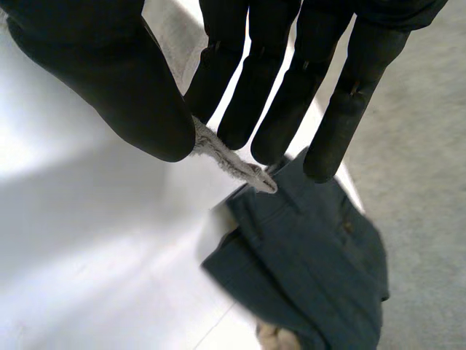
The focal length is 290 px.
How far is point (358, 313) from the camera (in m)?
0.300
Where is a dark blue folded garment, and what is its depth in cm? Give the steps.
Pixel: (306, 270)
Endpoints: (236, 192), (380, 335)
Span in the image = sqrt((380 - 236)^2 + (335 - 192)^2) = 203 px
Real span: about 22.0 cm
Distance from the camera = focal length * real span / span in the image = 290 * 22.0 / 203 = 31.4 cm
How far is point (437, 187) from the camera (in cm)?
60.5
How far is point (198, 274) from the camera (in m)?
0.322
